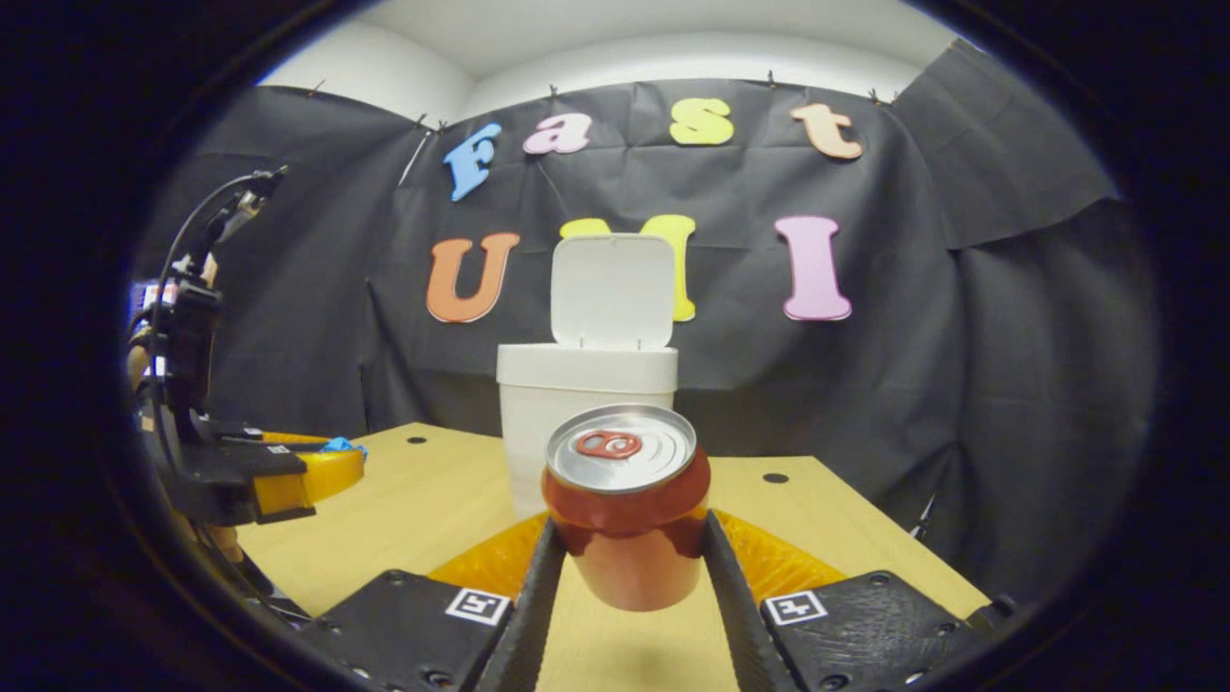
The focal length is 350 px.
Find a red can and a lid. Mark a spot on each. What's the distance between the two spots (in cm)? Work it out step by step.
Red can: pixel (625, 477), depth ≈ 10.2 cm
Lid: pixel (616, 266), depth ≈ 49.9 cm
Gap in the image plane ≈ 21.0 cm
Depth gap = 49.9 - 10.2 = 39.7 cm
Total distance = √(gap in the image plane² + depth gap²) = √(21.0² + 39.7²) = 44.9 cm
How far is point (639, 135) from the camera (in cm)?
81.3
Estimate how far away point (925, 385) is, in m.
0.624
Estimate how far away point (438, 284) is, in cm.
87.6
